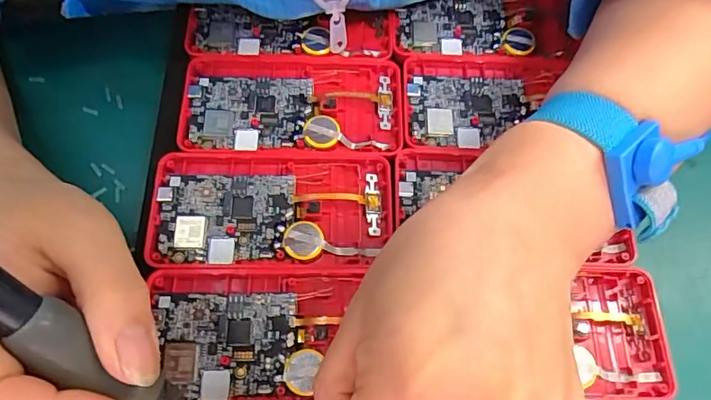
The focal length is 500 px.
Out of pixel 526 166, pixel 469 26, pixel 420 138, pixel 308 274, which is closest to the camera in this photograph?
pixel 526 166

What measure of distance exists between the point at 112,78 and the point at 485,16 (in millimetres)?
234

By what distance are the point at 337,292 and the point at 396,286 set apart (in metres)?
0.097

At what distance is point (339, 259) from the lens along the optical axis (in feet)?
0.825

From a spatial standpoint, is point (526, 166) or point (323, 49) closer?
point (526, 166)

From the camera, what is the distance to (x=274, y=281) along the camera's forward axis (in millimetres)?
245

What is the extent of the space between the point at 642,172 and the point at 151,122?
25.1cm

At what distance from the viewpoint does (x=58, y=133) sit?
29.1cm

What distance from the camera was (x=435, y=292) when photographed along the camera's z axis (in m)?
0.145

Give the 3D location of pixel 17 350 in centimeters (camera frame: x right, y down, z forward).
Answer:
(-9.2, 4.1, 13.7)

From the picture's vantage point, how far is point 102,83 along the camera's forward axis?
30.6 centimetres

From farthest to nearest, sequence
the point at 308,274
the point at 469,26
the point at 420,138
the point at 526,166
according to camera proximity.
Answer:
the point at 469,26
the point at 420,138
the point at 308,274
the point at 526,166

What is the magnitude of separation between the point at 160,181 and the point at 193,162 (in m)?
0.019

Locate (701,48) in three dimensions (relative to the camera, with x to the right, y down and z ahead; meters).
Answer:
(0.134, -0.059, 0.194)

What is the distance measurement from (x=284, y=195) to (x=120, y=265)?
0.112 metres

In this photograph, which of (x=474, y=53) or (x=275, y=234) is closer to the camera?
(x=275, y=234)

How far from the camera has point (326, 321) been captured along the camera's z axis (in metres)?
0.240

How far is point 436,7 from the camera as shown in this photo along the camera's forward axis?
31.5 cm

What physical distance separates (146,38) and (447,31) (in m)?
0.190

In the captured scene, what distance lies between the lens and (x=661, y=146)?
0.564 ft

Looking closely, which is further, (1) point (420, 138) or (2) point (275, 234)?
(1) point (420, 138)

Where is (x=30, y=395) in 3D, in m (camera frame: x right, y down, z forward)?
(-0.085, 0.051, 0.132)

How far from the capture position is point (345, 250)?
253 mm
